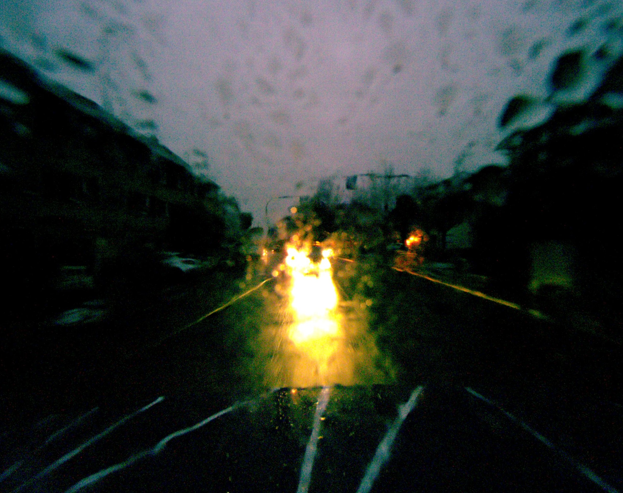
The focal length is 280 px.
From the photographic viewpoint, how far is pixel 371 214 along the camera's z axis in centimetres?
2427

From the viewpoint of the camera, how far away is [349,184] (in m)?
19.2

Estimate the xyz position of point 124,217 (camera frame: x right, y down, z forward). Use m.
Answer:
(-10.32, -1.61, 15.98)

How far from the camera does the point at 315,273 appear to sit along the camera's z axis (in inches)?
687

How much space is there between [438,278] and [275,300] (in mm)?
7693

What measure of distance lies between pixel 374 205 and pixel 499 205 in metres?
19.8

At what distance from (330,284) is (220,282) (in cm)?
522

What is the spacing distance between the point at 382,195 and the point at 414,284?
15599mm

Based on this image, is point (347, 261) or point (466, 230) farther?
point (466, 230)

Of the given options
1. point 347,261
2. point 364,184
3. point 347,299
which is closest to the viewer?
point 347,299

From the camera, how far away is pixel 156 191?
19171 millimetres

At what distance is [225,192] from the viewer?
30.8 m

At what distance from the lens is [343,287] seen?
442 inches

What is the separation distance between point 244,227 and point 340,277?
139 ft

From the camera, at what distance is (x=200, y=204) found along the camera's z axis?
2587cm

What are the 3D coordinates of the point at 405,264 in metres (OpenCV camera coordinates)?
(5.52, 1.06, 15.99)

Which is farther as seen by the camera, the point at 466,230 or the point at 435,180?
the point at 466,230

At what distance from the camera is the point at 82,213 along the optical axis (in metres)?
13.2

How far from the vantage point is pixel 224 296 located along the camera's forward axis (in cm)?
986

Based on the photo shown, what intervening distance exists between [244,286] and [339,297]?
4.95 metres

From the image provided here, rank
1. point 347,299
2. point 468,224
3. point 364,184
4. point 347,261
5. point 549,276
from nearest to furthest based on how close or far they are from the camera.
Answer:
point 549,276 → point 347,299 → point 364,184 → point 347,261 → point 468,224

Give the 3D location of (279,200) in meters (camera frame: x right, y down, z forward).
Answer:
(-2.87, -4.13, 25.28)

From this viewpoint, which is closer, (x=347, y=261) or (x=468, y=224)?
(x=347, y=261)
